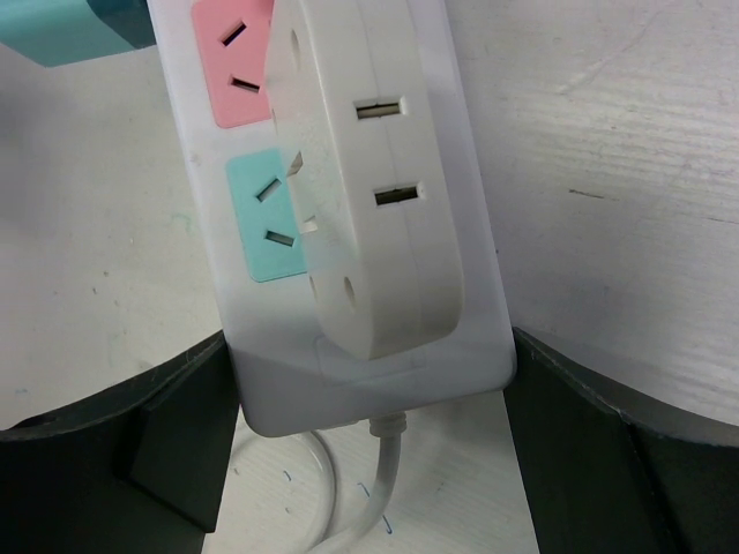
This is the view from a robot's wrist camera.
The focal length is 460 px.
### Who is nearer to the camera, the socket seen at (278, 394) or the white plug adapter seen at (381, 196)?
the white plug adapter

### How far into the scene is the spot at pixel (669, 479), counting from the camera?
~6 centimeters

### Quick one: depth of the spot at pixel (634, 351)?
~14 centimeters

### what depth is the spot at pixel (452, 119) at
~12 centimeters

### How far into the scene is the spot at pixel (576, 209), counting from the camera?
~14 centimeters

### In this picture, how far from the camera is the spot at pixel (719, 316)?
~12 centimeters

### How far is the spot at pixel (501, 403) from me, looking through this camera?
~16 centimeters

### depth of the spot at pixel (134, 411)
~8 centimeters

